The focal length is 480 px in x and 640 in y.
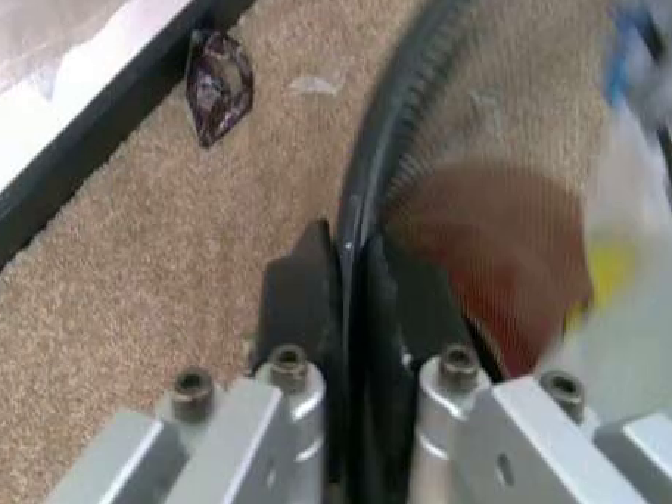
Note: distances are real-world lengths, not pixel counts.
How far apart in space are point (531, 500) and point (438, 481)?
0.074 ft

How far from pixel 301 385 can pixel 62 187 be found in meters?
0.310

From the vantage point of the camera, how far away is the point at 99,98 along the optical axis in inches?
12.35

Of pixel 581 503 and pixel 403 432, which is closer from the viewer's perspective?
pixel 581 503

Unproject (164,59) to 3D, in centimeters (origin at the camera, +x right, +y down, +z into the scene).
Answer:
(-12.5, -10.5, 34.0)

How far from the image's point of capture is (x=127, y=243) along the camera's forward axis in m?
0.354

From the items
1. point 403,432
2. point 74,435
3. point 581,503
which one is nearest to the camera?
point 581,503

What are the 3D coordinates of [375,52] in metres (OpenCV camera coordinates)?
(0.034, -0.133, 0.429)

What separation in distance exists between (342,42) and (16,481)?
35.8cm

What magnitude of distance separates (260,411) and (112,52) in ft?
0.984

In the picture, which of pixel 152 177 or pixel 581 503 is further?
pixel 152 177

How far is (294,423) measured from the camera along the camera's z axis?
0.084 meters

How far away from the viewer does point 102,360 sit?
0.338m

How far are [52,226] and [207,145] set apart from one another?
0.124 metres

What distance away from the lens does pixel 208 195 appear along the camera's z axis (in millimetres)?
375

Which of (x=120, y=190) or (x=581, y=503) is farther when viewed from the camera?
(x=120, y=190)

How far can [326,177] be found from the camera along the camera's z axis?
400mm

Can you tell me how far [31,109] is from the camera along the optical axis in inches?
11.36

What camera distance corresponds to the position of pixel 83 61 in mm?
303

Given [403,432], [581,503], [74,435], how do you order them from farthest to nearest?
[74,435]
[403,432]
[581,503]

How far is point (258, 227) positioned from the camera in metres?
0.381

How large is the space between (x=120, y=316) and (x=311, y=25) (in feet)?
0.792

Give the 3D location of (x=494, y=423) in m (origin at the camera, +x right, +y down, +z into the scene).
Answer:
(0.025, 0.021, 0.078)
